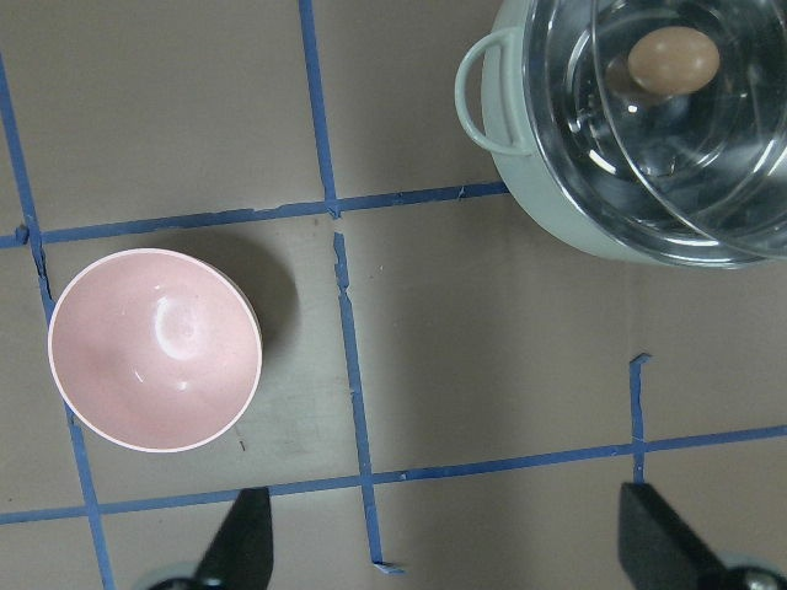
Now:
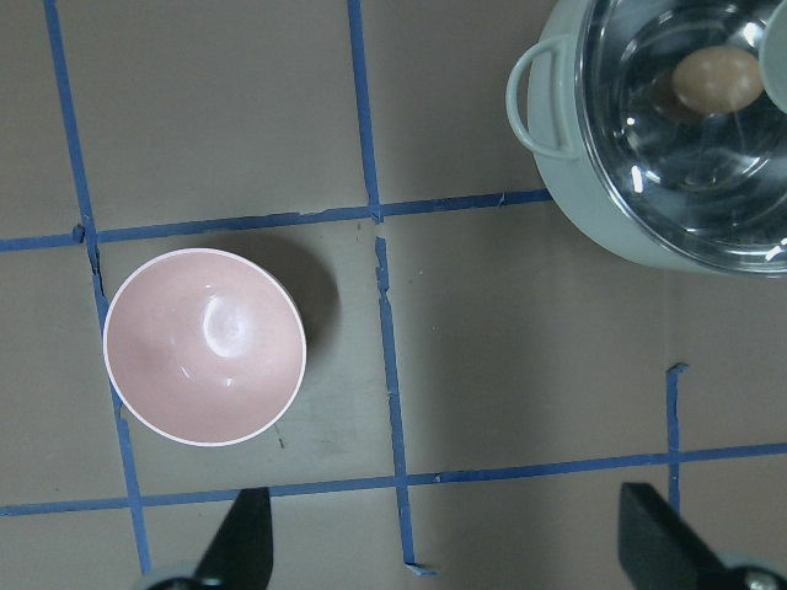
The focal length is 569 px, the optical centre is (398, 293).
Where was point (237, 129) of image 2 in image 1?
[186, 123]
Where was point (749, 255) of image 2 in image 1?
[706, 245]
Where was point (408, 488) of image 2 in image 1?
[374, 487]
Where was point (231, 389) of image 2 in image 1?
[187, 392]
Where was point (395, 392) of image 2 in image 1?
[357, 391]
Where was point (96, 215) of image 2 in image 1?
[40, 215]
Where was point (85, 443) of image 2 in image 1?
[38, 451]
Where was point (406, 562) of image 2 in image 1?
[373, 561]
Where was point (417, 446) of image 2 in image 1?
[381, 445]
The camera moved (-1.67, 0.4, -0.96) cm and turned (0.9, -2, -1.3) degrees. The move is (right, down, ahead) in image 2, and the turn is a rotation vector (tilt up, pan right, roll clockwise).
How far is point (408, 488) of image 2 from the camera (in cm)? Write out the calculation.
Match in image 1: (374, 487)
Lens distortion: small
Without the rotation = (374, 487) rotated by (-0.9, 2, 1.3) degrees = (389, 496)
Parallax in x = 389 - 408 = -19 px
Pixels from centre = 389 - 398 = -9 px
Depth = (focal length × move right - pixels from centre × move ahead) / parallax = (569 × (-1.67) - (-9) × (-0.96)) / (-19) = (-950.23 - 8.64) / (-19) = -958.87 / (-19) = 50.5 cm
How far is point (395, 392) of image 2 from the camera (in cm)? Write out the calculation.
Match in image 1: (357, 391)
Lens distortion: small
Without the rotation = (357, 391) rotated by (-0.9, 2, 1.3) degrees = (375, 399)
Parallax in x = 375 - 395 = -20 px
Pixels from centre = 375 - 398 = -23 px
Depth = (focal length × move right - pixels from centre × move ahead) / parallax = (569 × (-1.67) - (-23) × (-0.96)) / (-20) = (-950.23 - 22.08) / (-20) = -972.31 / (-20) = 48.6 cm
